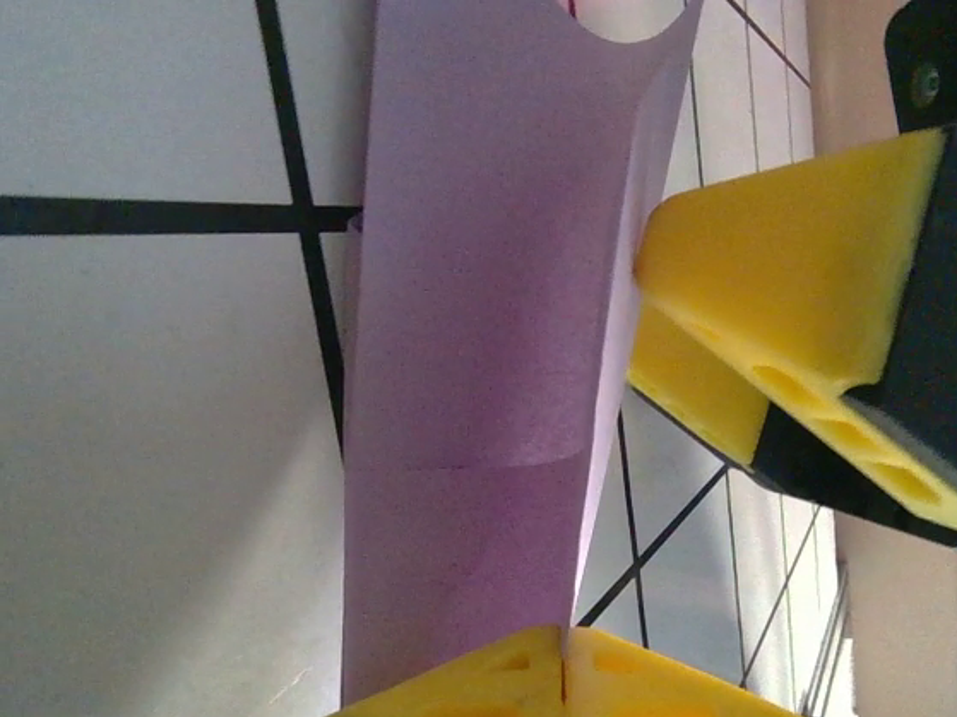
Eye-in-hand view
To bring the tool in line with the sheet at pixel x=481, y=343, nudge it left.
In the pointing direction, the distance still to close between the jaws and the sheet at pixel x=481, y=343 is 39 mm.
